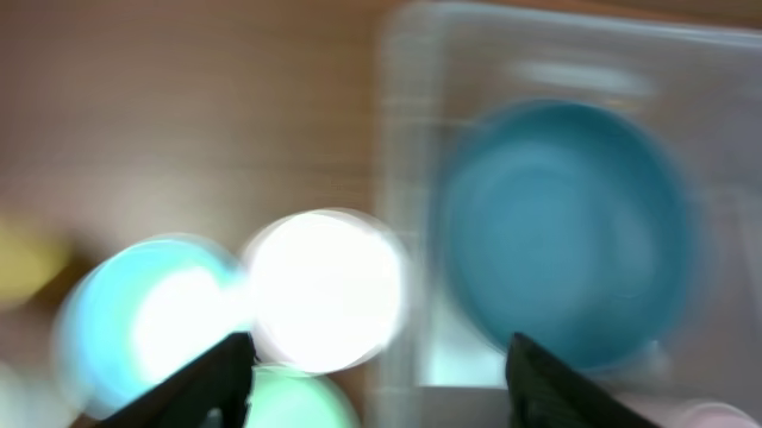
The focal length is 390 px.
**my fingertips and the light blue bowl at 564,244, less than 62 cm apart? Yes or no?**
yes

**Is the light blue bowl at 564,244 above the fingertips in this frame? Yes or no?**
yes

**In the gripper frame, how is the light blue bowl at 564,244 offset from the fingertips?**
right by 15.5 cm, down by 9.4 cm, forward by 21.2 cm

